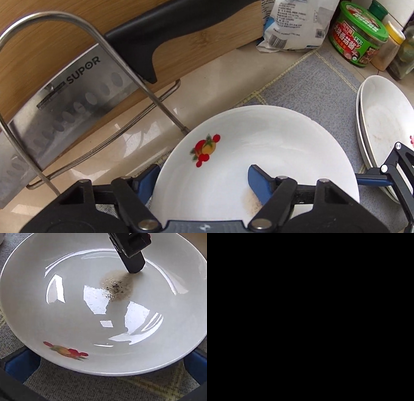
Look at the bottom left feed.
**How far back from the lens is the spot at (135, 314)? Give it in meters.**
0.181m

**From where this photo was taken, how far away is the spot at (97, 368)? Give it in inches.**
4.8in

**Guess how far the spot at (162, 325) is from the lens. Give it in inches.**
6.7in

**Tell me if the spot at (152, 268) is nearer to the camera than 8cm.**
no

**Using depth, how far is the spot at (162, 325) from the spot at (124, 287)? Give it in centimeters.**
5.2cm

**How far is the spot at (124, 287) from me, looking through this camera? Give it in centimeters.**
19.8cm

